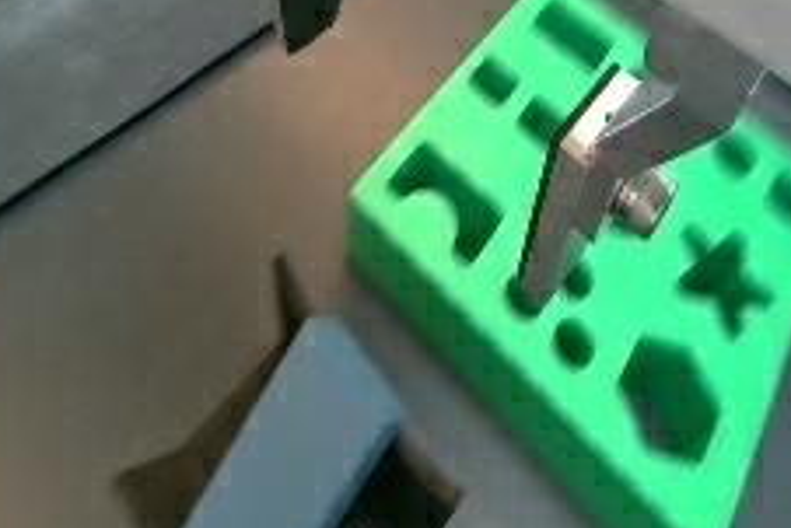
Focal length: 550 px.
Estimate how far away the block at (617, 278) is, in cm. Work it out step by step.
Physical span ~ 24.0 cm
Edges: (500, 413), (756, 120)
Span in pixels = sqrt((756 - 500)**2 + (413 - 120)**2) = 389 px
Depth = focal length * physical span / span in pixels = 550 * 24.0 / 389 = 33.9 cm
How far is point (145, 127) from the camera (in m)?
0.381
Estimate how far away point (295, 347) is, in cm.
23.4
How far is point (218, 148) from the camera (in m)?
0.379
